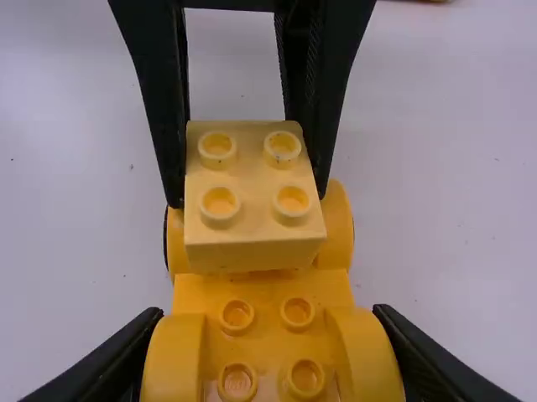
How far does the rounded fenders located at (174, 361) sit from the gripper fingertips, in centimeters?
~3.3 centimeters.
